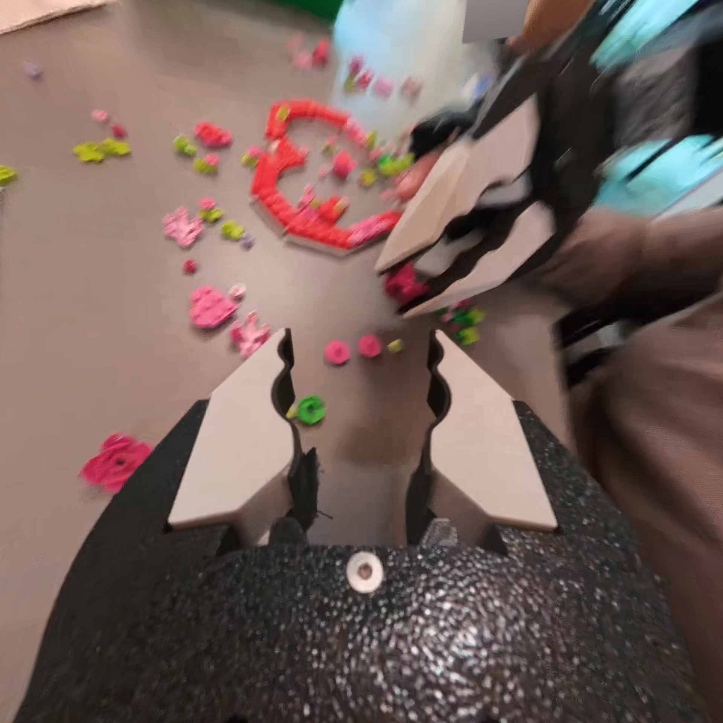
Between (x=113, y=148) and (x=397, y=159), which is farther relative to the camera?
(x=397, y=159)

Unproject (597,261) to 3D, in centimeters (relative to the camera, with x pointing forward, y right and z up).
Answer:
(30.6, 23.8, 10.0)

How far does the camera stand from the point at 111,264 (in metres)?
0.17

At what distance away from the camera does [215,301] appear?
0.18 metres

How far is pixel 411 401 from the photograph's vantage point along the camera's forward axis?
20.5 cm

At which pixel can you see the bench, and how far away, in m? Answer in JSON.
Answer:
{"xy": [98, 352], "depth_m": 0.151}

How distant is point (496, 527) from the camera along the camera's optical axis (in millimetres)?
60

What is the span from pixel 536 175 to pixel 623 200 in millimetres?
3088

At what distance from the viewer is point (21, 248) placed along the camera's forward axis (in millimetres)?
160

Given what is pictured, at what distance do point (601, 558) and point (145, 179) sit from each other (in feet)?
0.96

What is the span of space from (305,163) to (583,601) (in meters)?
0.32

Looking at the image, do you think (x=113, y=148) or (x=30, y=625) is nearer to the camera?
(x=30, y=625)

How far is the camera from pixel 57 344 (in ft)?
0.48

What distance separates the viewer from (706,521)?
0.17 m

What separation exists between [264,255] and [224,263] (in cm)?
2.8

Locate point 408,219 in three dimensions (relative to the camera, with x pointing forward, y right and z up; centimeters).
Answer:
(13.3, 2.0, 6.2)

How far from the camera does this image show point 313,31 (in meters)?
0.41

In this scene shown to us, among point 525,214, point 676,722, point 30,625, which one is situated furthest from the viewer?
point 525,214
